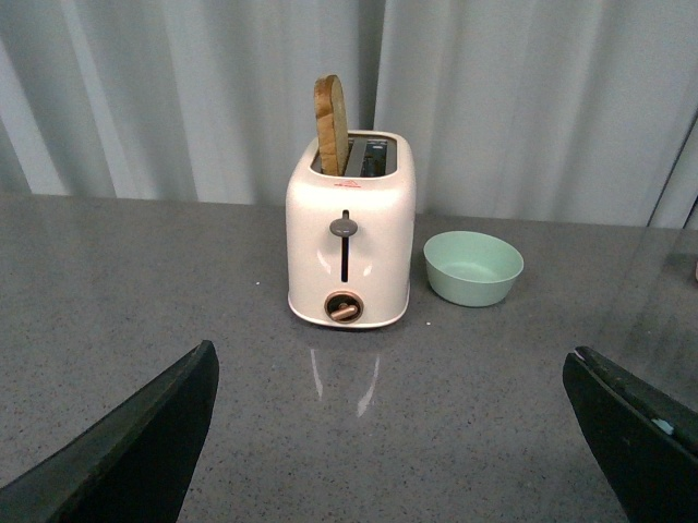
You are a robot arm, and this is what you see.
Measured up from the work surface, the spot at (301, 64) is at 0.233 m.
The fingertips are 0.234 m off the work surface.
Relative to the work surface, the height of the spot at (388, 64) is 0.238 m.
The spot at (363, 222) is 0.140 m above the work surface.
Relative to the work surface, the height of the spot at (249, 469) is 0.000 m.
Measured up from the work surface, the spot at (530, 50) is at 0.259 m.
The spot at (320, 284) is 0.069 m above the work surface.
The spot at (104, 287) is 0.000 m above the work surface.
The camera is 0.304 m above the work surface.
